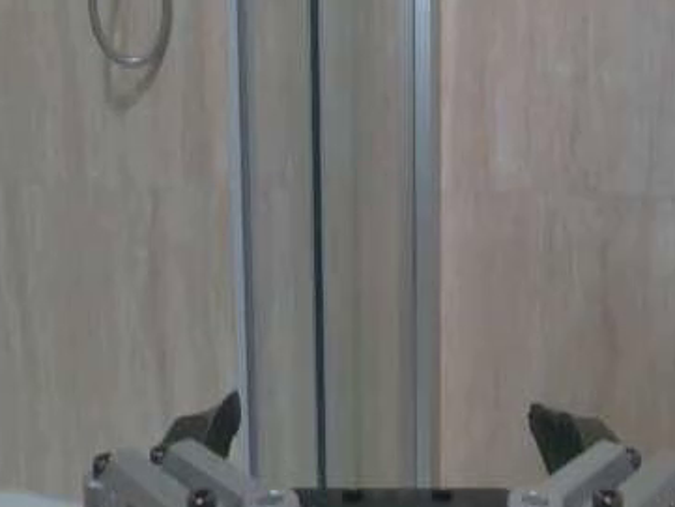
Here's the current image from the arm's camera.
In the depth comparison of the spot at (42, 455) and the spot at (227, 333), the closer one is the spot at (227, 333).
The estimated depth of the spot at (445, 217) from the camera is 83.3 cm.
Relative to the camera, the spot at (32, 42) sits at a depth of 98.6 cm.
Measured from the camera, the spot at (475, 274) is 82.5 cm away.
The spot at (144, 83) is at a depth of 92.5 cm.
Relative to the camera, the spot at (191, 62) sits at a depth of 89.5 cm.
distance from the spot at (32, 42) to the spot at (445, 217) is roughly 69.4 cm
